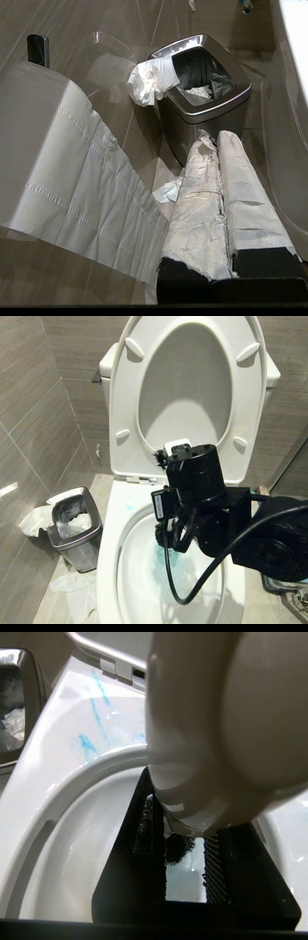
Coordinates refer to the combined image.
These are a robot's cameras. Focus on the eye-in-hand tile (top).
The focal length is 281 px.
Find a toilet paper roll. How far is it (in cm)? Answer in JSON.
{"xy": [22, 149], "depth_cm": 16.6}
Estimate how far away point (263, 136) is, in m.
0.916
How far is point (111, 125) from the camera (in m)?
0.508
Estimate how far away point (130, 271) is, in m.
0.337
